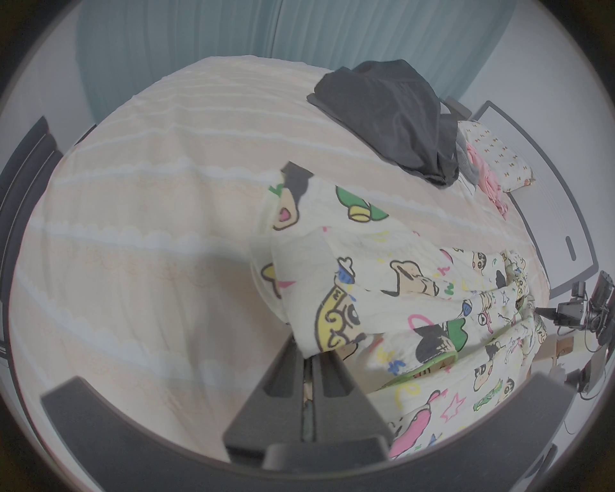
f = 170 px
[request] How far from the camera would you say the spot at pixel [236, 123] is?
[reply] 0.177 m
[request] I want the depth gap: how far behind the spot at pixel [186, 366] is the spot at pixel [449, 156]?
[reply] 0.125 m
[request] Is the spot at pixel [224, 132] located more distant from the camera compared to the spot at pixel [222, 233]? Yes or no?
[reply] yes
